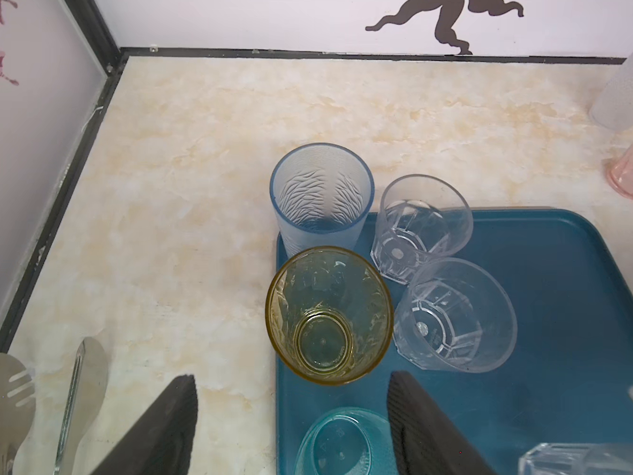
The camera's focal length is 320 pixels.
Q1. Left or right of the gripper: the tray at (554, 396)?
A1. right

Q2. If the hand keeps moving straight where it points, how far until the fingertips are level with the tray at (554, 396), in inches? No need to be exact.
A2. 5

